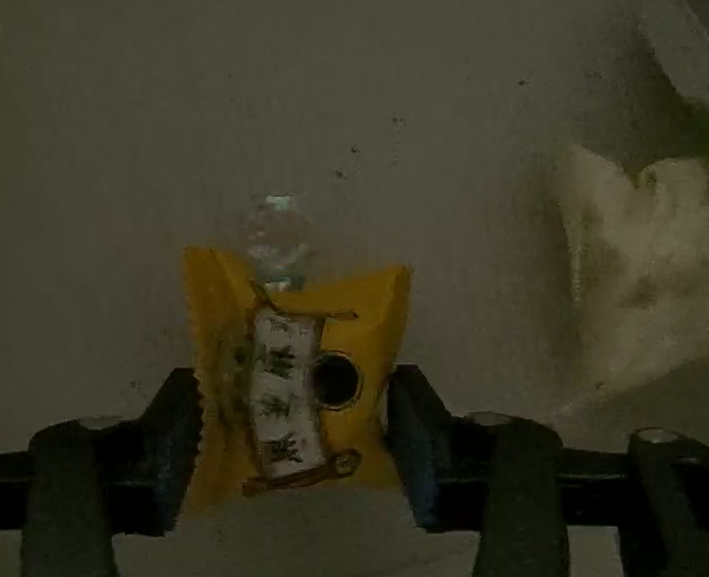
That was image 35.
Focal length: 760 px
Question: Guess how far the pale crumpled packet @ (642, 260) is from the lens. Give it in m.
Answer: 0.168

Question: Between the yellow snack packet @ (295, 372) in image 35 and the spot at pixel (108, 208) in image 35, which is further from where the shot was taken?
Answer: spot at pixel (108, 208) in image 35

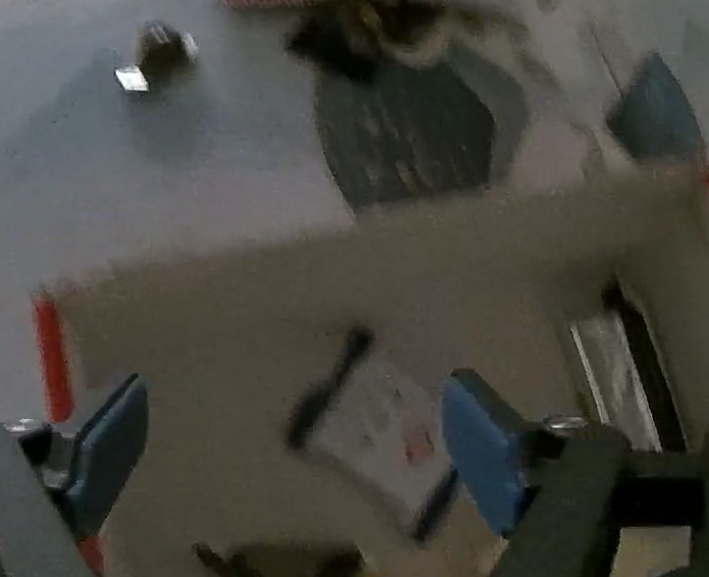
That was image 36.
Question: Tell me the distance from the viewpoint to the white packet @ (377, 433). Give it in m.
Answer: 0.329

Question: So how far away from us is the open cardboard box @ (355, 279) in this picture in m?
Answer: 0.307

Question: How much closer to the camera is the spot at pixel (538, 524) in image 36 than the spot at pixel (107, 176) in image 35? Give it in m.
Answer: 0.102

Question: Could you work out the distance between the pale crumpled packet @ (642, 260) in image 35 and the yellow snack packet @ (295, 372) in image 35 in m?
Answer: 0.085

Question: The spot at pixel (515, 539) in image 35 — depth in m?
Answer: 0.076

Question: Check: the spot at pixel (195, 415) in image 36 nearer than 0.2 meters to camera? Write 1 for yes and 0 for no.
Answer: 0

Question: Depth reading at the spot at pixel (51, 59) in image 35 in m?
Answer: 0.179

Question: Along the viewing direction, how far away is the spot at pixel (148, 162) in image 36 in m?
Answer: 0.382

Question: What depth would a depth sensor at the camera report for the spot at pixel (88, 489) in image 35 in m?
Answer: 0.084

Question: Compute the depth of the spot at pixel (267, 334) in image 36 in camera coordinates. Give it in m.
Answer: 0.337

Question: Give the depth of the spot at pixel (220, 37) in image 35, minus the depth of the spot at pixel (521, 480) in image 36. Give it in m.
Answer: 0.088

